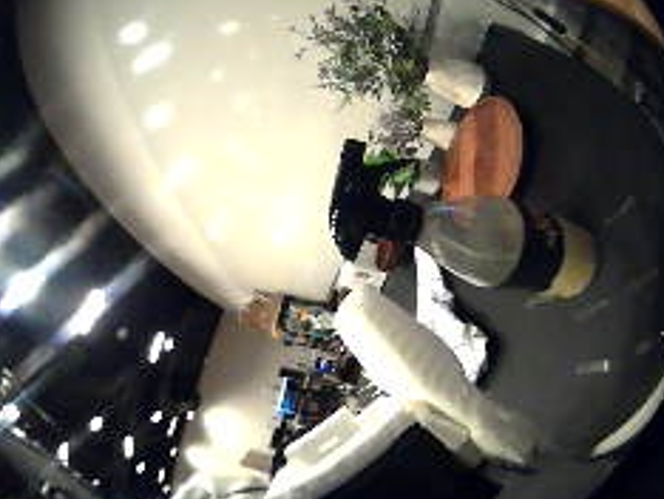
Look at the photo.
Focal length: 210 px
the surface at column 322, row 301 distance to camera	2510 mm
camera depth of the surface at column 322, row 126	804 mm
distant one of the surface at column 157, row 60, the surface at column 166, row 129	The surface at column 166, row 129
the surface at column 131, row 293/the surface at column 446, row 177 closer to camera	The surface at column 446, row 177
